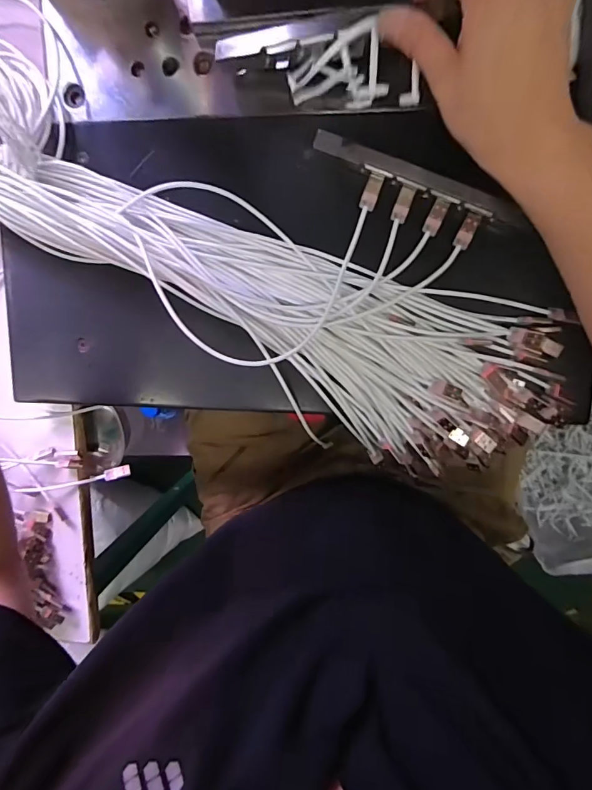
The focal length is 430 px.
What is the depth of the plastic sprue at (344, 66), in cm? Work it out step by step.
Opposite edges: (287, 74), (419, 74)
Real size ≈ 9.9 cm
Size in the image = 419 - 287 = 132 px
Distance = focal length · real size / size in the image = 430 · 9.9 / 132 = 32.2 cm
